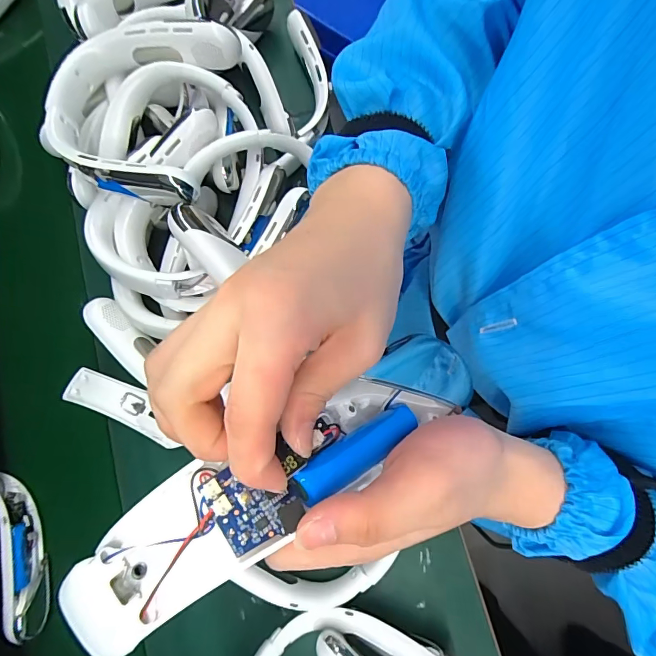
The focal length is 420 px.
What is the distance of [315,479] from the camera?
0.170 m

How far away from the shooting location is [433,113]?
8.67 inches

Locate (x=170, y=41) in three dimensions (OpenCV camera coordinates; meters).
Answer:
(-0.181, -0.330, 0.481)

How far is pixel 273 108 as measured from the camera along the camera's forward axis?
581mm

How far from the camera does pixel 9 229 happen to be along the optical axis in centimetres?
67.7

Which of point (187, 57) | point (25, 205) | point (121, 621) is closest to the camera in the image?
point (121, 621)

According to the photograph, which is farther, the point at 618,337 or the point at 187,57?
the point at 187,57

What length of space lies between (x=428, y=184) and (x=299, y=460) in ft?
0.465

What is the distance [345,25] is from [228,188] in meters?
0.811

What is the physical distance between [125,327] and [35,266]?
1.126 feet

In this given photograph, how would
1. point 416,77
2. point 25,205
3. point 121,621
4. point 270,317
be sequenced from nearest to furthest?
point 270,317, point 121,621, point 416,77, point 25,205

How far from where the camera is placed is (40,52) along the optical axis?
0.731 metres

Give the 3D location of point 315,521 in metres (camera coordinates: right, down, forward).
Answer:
(-0.004, 0.071, 0.153)

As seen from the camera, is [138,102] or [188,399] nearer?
[188,399]

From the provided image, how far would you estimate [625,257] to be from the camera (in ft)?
0.568

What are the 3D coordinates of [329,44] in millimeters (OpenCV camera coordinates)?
(3, -700, 1034)

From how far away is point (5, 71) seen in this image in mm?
734

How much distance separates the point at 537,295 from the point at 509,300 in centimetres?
2.0

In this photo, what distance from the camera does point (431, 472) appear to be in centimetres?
15.9

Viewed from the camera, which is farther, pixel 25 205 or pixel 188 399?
pixel 25 205

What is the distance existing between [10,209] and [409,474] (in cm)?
79.1

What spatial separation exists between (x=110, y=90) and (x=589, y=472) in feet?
2.108

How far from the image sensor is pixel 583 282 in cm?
18.5
